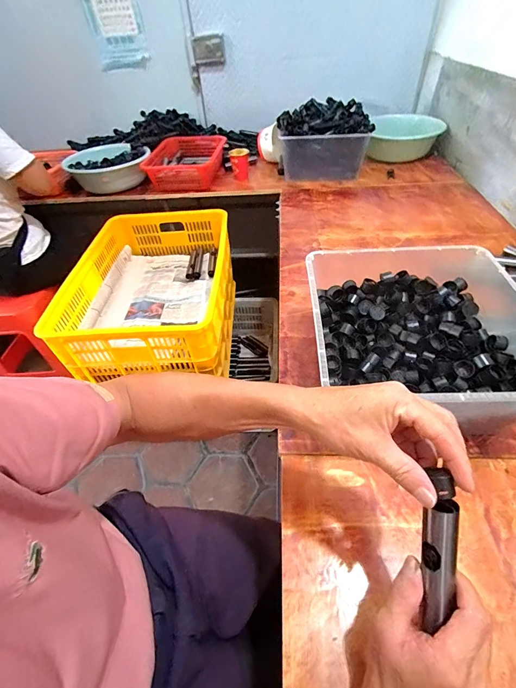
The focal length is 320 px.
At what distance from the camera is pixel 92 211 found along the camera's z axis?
1727 mm

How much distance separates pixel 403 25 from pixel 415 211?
1.004 metres

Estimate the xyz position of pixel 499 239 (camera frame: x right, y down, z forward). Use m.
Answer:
(0.592, -0.255, 0.775)

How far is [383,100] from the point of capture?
1.409 m

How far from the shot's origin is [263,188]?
1.072 metres

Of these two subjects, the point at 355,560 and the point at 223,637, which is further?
the point at 223,637

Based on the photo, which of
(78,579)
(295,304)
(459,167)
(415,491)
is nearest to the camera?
(415,491)

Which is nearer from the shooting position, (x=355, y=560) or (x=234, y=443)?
(x=355, y=560)

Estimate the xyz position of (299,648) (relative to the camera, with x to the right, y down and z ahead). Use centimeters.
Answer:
(4.2, 31.1, 32.3)

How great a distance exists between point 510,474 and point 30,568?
540 mm

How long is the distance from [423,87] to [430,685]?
5.739 feet

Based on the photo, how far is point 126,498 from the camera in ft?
1.572

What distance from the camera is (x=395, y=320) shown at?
53.2 centimetres

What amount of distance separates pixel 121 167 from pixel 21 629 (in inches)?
46.23

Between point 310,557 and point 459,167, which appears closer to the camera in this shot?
point 310,557

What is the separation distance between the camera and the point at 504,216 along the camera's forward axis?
830 mm

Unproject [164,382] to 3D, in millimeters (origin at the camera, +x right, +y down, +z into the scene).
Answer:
(-109, 45, 368)

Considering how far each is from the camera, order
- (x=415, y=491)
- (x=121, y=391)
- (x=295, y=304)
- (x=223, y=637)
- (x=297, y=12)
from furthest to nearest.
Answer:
(x=297, y=12), (x=295, y=304), (x=223, y=637), (x=121, y=391), (x=415, y=491)

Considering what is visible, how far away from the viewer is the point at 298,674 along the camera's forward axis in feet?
1.017

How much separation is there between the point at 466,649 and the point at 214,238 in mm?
1171

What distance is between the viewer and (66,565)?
0.901 feet

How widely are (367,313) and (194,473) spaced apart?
0.855m

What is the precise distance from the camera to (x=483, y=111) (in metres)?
0.926
